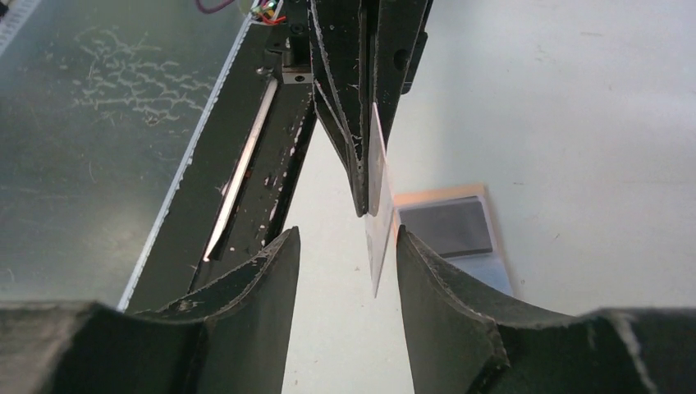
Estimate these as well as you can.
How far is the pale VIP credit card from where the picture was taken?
165 mm

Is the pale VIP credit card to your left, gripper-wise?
No

